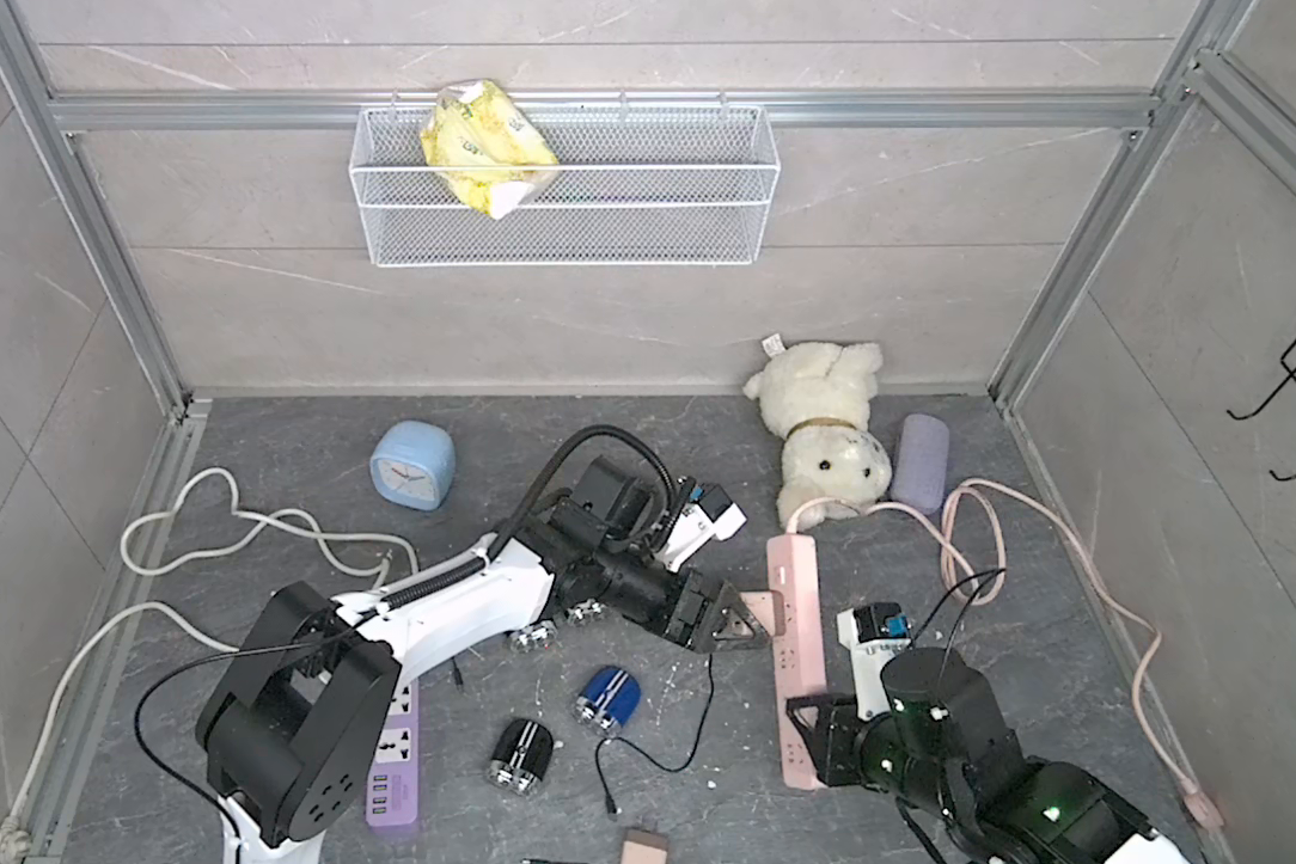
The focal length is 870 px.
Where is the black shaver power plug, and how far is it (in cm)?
(521, 754), 87.3 cm
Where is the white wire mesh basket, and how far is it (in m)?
(627, 189), 0.908 m
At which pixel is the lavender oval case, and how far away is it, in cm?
(921, 454), 112.5 cm
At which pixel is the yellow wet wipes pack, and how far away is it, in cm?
(477, 138), 87.9 cm
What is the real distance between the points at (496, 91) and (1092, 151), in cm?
67.9
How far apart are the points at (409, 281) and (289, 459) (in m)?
0.286
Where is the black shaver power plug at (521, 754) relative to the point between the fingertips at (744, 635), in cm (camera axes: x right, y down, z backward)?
-21.1, 13.0, -5.4
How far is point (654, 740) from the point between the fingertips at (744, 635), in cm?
17.3
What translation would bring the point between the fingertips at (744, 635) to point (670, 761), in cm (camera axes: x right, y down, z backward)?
-5.8, 14.6, -8.1
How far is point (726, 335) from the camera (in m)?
1.191
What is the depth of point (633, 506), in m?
0.741
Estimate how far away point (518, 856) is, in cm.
83.7
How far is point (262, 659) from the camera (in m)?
0.523
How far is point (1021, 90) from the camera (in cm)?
92.9
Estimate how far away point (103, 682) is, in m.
0.976
